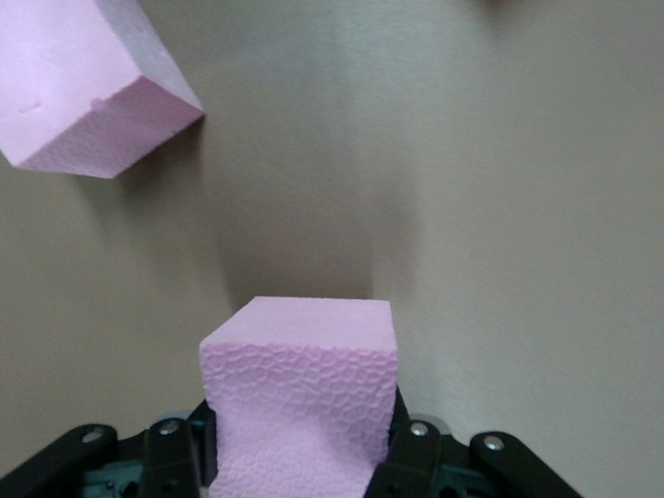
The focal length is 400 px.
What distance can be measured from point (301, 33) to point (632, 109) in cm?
15.7

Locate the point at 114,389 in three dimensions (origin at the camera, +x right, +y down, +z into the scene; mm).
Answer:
(-120, 74, 217)

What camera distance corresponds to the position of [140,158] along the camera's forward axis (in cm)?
20.0

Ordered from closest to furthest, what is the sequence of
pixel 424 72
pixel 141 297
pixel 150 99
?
pixel 150 99
pixel 424 72
pixel 141 297

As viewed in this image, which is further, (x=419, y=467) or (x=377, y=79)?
(x=377, y=79)

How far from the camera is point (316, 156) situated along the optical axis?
19.5 centimetres

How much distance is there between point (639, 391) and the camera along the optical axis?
0.198 meters

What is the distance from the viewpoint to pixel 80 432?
10.8 centimetres

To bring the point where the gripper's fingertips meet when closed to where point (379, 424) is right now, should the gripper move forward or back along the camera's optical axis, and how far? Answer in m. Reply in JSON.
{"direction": "back", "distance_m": 0.048}

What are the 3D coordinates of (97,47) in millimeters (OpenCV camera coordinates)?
(-83, -72, 138)

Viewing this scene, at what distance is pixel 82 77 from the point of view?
14.0 centimetres

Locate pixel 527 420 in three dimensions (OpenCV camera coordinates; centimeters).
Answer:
(9.8, 8.5, 20.4)

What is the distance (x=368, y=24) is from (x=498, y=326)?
158 mm

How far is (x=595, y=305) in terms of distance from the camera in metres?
0.194

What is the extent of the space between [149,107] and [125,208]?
0.065 metres

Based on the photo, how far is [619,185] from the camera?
7.36 inches

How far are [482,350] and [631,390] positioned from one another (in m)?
0.076

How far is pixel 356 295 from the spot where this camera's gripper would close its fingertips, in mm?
59

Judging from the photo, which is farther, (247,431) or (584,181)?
(584,181)

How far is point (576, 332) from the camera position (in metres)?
0.197

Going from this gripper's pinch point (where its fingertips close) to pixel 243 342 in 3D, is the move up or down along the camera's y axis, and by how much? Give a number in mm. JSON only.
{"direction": "up", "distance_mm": 36}

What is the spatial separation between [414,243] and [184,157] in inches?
4.79

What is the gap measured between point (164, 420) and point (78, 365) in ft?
0.436

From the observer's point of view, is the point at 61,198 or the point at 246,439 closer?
the point at 246,439

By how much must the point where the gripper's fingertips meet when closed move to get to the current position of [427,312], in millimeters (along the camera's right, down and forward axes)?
(56, -33, 36)

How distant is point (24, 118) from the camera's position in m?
0.143

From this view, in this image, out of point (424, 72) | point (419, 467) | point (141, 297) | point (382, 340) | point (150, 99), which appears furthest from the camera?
point (141, 297)
